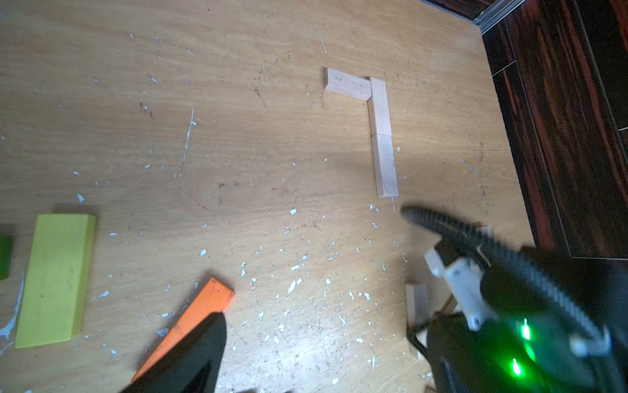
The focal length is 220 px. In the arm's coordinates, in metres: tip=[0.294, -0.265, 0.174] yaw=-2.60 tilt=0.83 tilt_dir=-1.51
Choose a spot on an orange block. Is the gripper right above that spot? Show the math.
Orange block: at (214, 298)
Where the gripper would land: (253, 283)
Error right in the picture ≈ -0.037 m
Error up in the picture ≈ -0.009 m
Picture right, in the arm's axes = (cos(yaw), sin(yaw)) = (cos(-2.60), sin(-2.60)) = (-0.857, -0.516)
Picture up, in the arm's axes = (-sin(yaw), cos(yaw)) = (0.516, -0.857)
Move = error right · picture right + error up · picture up = -0.037 · (-0.857, -0.516) + (-0.009) · (0.516, -0.857) = (0.027, 0.027) m
New position = tip + move = (0.294, -0.265) + (0.027, 0.027) = (0.321, -0.238) m
Length of the move = √(0.027² + 0.027²) = 0.038 m
Lined up (within 0.02 m)? 0.038 ≥ 0.02, so no
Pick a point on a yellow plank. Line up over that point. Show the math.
Yellow plank: at (66, 247)
Where the gripper would land: (253, 283)
Error right in the picture ≈ -0.146 m
Error up in the picture ≈ 0.033 m
Picture right, in the arm's axes = (cos(yaw), sin(yaw)) = (cos(-2.60), sin(-2.60)) = (-0.857, -0.516)
Picture up, in the arm's axes = (-sin(yaw), cos(yaw)) = (0.516, -0.857)
Move = error right · picture right + error up · picture up = -0.146 · (-0.857, -0.516) + 0.033 · (0.516, -0.857) = (0.142, 0.047) m
New position = tip + move = (0.294, -0.265) + (0.142, 0.047) = (0.436, -0.218) m
Length of the move = √(0.142² + 0.047²) = 0.150 m
Already lined up (within 0.02 m)? 0.150 ≥ 0.02, so no
